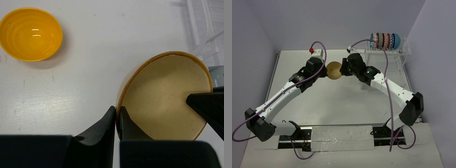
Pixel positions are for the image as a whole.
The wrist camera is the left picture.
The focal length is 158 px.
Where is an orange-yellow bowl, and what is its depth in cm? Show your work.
Location: (29, 33)
Edge pixels: (30, 7), (30, 61)
Size in pixels = 61 - 7 = 54 px
Physical size ≈ 11.9 cm
Depth = focal length * physical size / size in pixels = 158 * 11.9 / 54 = 34.8 cm
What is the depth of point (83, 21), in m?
0.420
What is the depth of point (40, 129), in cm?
35.2
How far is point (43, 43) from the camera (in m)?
0.369
